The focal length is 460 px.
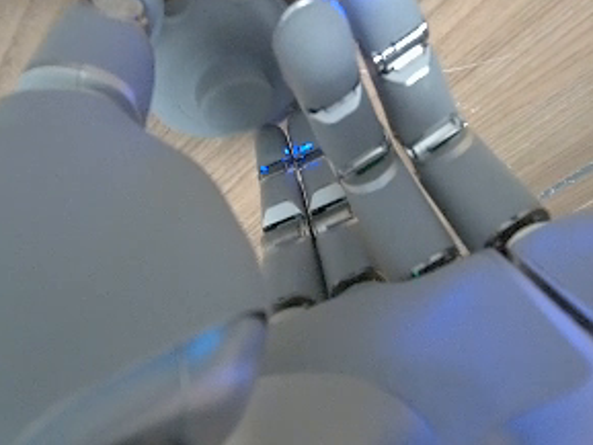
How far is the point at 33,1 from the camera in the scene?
0.128 meters

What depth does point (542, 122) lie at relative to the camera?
0.279 m

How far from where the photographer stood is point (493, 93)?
0.776 feet

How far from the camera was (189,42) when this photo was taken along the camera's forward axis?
0.132 metres

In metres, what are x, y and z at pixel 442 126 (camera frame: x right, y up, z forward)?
(0.037, 0.022, 0.112)

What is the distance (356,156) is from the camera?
115 millimetres

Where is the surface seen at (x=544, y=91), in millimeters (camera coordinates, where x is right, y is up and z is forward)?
(139, 68, 249)

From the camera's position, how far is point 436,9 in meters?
0.176

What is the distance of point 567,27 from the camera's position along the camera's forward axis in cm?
20.9

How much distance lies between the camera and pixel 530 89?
24.3 cm

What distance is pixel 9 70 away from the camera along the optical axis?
5.70 inches
